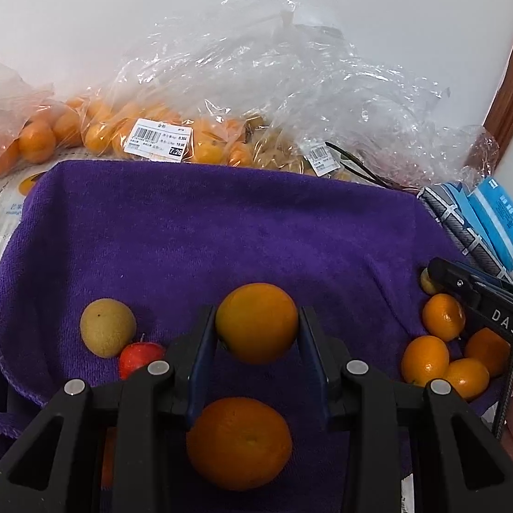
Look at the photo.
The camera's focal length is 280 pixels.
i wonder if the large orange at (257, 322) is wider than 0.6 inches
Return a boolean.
true
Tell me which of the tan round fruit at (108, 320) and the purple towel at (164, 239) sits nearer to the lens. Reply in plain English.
Going with the tan round fruit.
